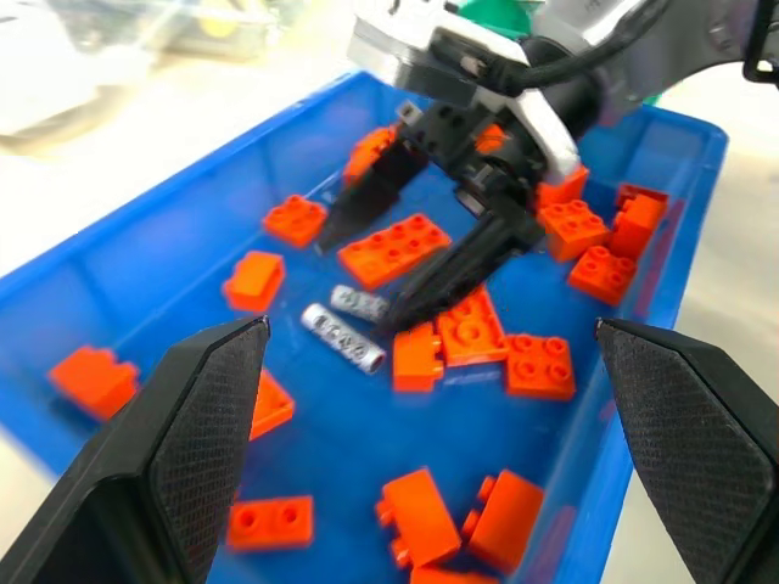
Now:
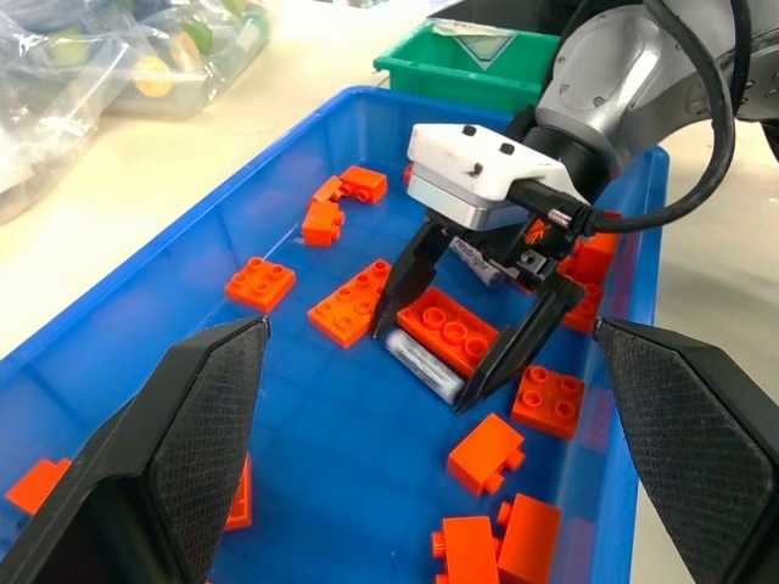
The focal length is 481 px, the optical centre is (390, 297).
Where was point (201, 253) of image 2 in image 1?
[243, 182]
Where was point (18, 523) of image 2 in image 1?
[55, 401]
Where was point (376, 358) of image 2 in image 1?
hidden
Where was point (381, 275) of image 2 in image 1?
[418, 229]
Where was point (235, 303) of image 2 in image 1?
[271, 236]
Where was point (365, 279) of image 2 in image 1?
[401, 229]
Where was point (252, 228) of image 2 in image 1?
[295, 166]
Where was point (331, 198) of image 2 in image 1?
[375, 149]
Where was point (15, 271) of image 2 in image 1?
[72, 186]
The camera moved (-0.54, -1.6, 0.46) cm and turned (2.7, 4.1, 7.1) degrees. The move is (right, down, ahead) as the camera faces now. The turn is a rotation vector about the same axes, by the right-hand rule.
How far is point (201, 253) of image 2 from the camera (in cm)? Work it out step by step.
In image 1: (243, 182)
Lens distortion: small
With the camera's turn undone = (243, 182) rotated by (-2.7, -4.1, -7.1) degrees = (194, 224)
Disparity in y = 224 - 253 = -29 px
Pixels from centre = 224 - 297 = -73 px
Depth = (focal length * move down - pixels from centre * move ahead) / disparity = (481 * (-1.6) - (-73) * 0.46) / (-29) = (-769.6 - (-33.58)) / (-29) = -736.02 / (-29) = 25.4 cm
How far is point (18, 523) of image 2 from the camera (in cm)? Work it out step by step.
In image 1: (55, 401)
Lens distortion: small
With the camera's turn undone = (55, 401) rotated by (-2.7, -4.1, -7.1) degrees = (14, 477)
Disparity in y = 477 - 523 = -46 px
Pixels from centre = 477 - 297 = 180 px
Depth = (focal length * move down - pixels from centre * move ahead) / disparity = (481 * (-1.6) - 180 * 0.46) / (-46) = (-769.6 - 82.8) / (-46) = -852.4 / (-46) = 18.5 cm
